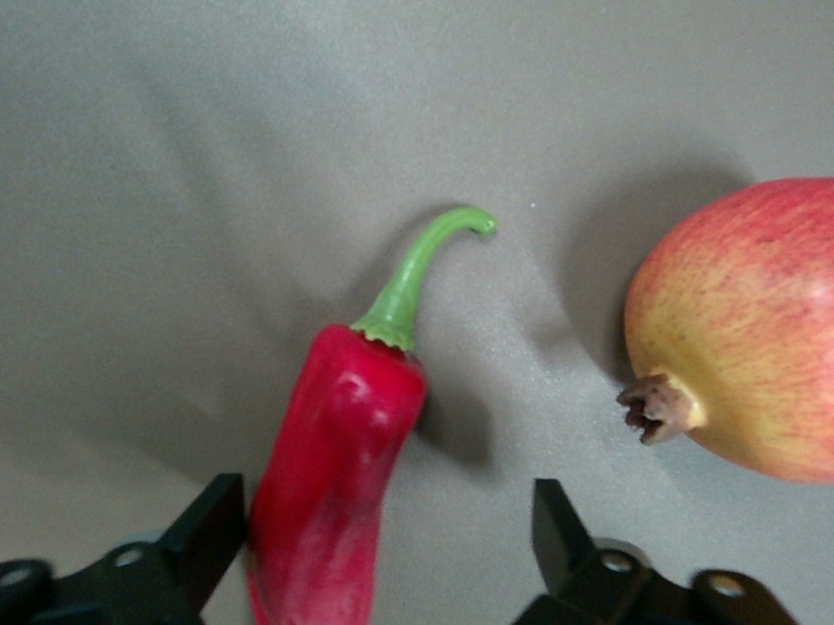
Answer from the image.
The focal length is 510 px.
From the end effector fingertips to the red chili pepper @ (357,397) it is 0.063 m.
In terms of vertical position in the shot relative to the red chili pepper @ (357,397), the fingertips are further down.
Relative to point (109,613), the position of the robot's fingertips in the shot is higher.
